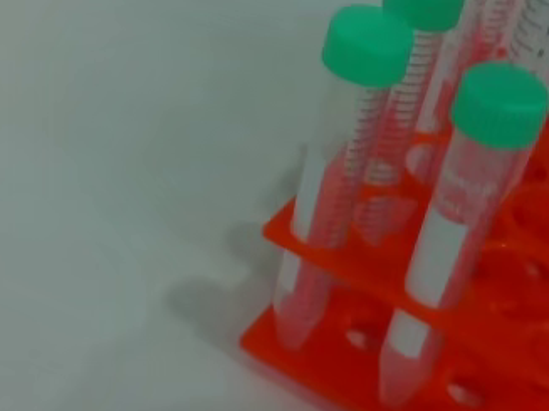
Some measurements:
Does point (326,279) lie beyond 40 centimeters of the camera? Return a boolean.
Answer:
false
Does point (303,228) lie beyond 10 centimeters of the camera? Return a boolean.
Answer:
true
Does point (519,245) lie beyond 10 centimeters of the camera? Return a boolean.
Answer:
true
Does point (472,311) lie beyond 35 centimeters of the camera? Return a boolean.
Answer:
false
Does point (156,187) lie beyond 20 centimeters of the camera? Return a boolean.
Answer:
true
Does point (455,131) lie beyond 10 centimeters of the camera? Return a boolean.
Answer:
true
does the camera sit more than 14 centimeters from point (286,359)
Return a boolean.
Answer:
true
